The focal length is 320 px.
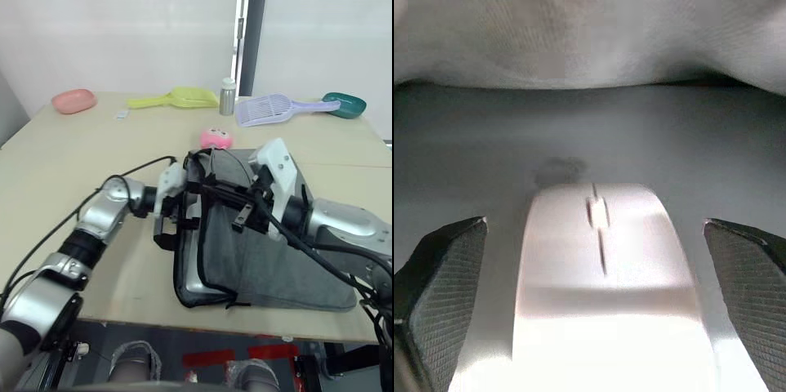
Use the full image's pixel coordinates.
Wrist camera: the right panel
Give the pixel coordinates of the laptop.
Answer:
(467,147)

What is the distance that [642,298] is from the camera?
0.09 metres

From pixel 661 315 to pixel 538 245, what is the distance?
0.140 ft

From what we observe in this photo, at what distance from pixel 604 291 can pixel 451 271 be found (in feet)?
0.14

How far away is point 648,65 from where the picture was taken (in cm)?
18.3

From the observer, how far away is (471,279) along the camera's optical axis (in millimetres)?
86

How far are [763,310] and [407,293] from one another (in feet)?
0.25

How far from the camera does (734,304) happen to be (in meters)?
0.09

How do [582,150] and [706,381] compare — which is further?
[582,150]

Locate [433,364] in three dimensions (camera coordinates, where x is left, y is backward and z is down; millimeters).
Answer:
(32, -62, 34)

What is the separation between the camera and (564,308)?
89 mm

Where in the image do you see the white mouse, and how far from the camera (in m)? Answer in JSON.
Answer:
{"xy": [600, 269], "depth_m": 0.098}

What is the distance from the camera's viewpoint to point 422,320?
5.8cm

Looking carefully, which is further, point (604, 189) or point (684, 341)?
point (604, 189)

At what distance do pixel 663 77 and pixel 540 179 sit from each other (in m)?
0.10

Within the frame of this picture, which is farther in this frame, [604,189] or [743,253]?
[604,189]

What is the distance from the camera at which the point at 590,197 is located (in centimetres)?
12.3

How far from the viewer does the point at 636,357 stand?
0.08 m

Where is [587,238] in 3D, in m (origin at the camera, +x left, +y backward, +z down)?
(0.001, -0.107, 0.014)
